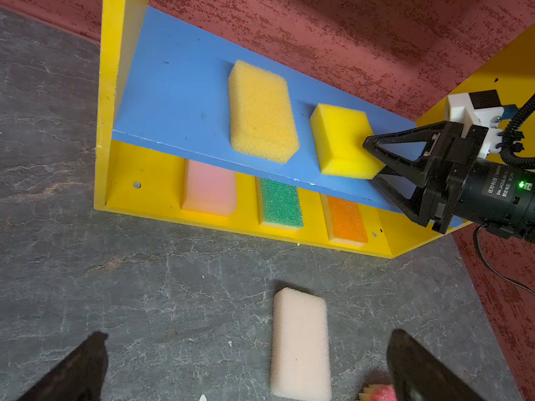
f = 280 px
Cutting away the image from the top down, is the white sponge @ 299,368 gone before the yellow base tier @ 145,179?
Answer:
no
If a robot cleared objects in order of distance from the camera, nearest first, would the orange sponge @ 341,211 be cleared before the white sponge @ 299,368?
Answer:
no
In a left-right flipped copy of this image, is the orange sponge @ 341,211 to the right or left of the gripper?
Answer:
left
Which direction, as seen by the camera, would carry the green sponge @ 279,204 away from the yellow base tier rather than toward it: right or left?
Answer:
right
If a spotlight sweeping sideways lit the yellow base tier first and then the yellow sponge @ 263,122, which way was it moving, right or left?
Answer:
right
Which of the white sponge @ 299,368 or the orange sponge @ 341,211 could the wrist camera touch with a longer straight move?
Answer:
the orange sponge
